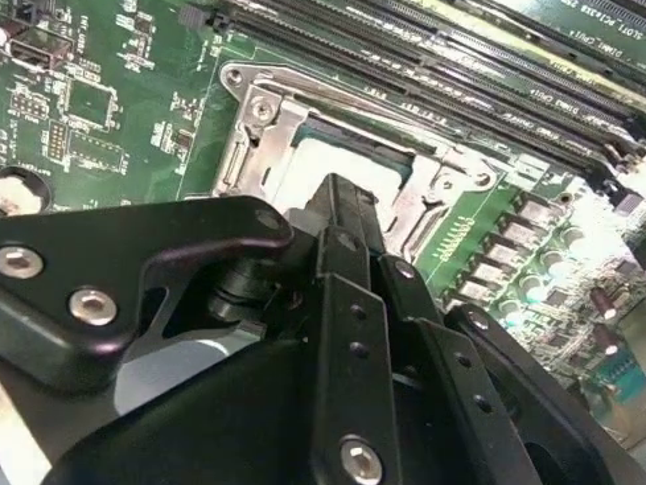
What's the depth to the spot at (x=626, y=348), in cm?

About 23.5 cm.

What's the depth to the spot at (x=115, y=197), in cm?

About 20.7 cm.

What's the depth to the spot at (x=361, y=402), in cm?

About 7.2 cm.

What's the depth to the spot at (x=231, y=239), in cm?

About 9.9 cm.

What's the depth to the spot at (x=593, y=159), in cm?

About 18.3 cm.

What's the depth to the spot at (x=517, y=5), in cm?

About 15.7 cm.

